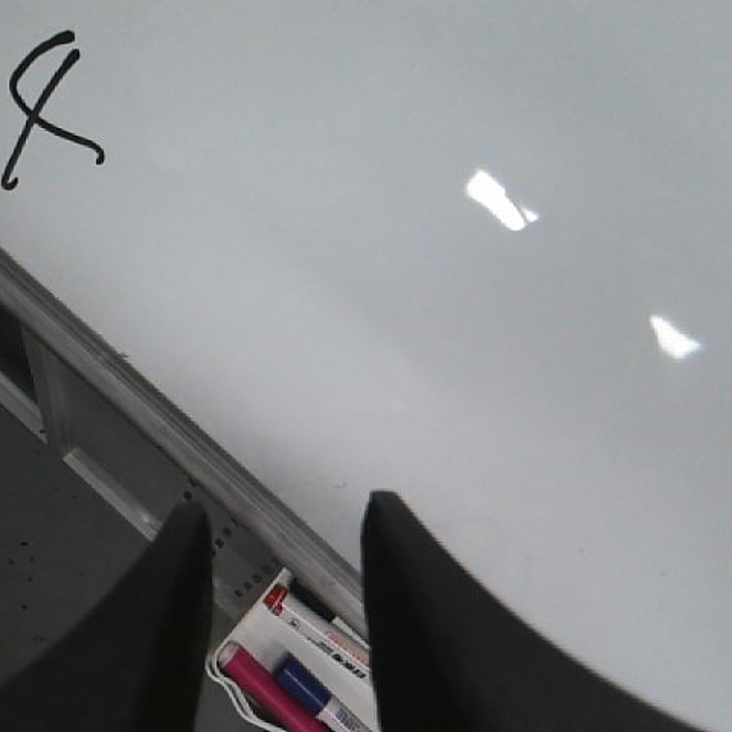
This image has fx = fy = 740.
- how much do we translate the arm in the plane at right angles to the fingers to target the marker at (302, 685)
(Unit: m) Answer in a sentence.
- Lining up the fingers on the marker at (302, 685) means moving them 0.008 meters to the right and 0.255 meters down.
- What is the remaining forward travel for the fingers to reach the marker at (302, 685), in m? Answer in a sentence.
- The along-axis distance from the fingertips to the marker at (302, 685) works out to 0.231 meters.
